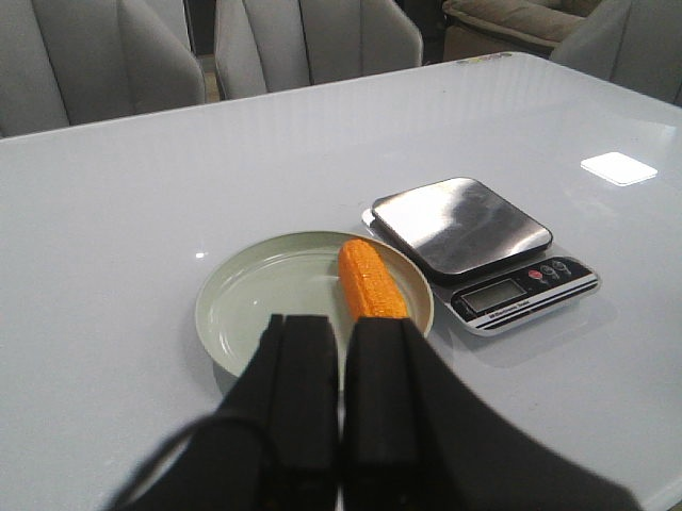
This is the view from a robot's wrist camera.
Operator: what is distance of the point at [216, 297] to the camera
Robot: From the lens, the point at [216, 297] is about 17.8 in away.
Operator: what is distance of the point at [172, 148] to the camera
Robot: From the lens, the point at [172, 148] is about 29.1 in away.
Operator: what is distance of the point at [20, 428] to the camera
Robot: From the lens, the point at [20, 428] is about 14.7 in away.
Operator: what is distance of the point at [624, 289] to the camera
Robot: From the lens, the point at [624, 289] is about 19.4 in away.
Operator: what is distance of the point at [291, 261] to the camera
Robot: From the lens, the point at [291, 261] is about 19.9 in away.
